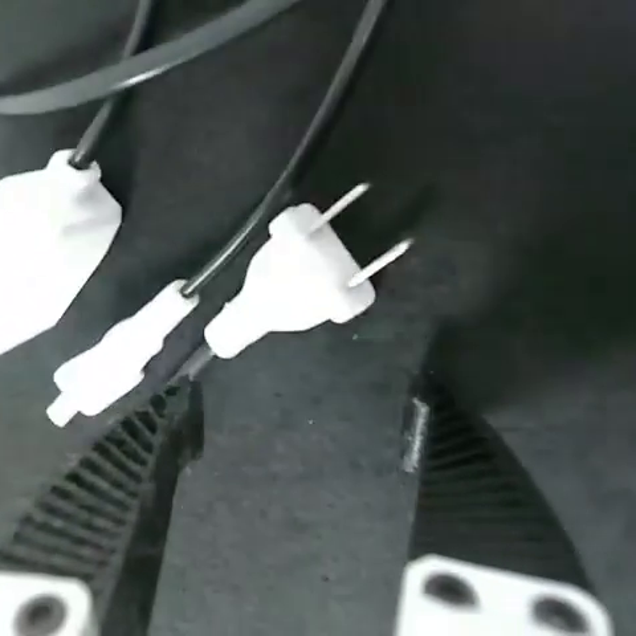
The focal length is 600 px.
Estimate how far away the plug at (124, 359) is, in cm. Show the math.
Physical size: about 1.4 cm
Endpoints: (105, 334), (141, 380)
Size in the image = sqrt((141 - 105)^2 + (380 - 334)^2) = 58 px
Depth = focal length * physical size / size in the image = 600 * 1.4 / 58 = 14.5 cm
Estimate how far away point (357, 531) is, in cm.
13.9
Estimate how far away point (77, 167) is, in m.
0.13
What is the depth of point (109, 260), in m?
0.15
